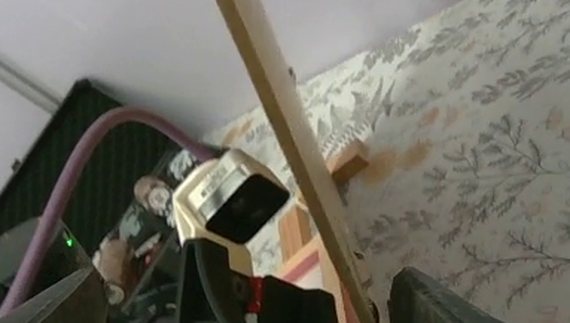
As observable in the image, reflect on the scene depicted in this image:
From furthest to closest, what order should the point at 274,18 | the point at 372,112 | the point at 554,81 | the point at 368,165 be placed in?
the point at 274,18
the point at 372,112
the point at 368,165
the point at 554,81

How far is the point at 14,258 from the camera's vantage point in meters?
0.307

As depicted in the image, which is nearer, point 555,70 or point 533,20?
point 555,70

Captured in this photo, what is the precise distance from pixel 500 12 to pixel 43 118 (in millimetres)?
755

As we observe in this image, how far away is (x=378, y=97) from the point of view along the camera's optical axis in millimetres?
620

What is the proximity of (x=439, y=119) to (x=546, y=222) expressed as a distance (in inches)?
6.48

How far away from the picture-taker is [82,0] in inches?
31.98

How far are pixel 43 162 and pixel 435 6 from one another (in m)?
0.597

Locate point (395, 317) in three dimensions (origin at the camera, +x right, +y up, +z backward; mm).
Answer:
(24, -34, -140)

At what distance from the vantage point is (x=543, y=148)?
1.328 ft

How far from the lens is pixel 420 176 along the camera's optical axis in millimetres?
489

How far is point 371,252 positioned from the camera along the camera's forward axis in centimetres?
47.8

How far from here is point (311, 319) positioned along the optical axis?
1.189 feet

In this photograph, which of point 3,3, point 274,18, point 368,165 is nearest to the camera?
point 368,165

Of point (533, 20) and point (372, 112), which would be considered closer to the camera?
point (533, 20)

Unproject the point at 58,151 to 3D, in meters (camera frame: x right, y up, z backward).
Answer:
(-0.333, 0.015, -0.929)

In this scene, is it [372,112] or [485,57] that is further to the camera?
[372,112]

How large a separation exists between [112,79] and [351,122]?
45.4 cm

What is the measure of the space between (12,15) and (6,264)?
2.260 feet

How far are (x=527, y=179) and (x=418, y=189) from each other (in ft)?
0.311

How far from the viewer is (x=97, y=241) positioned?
0.882 m

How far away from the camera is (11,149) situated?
0.996 metres

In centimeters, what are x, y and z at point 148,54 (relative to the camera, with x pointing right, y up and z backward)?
(-18.4, 14.2, -85.9)
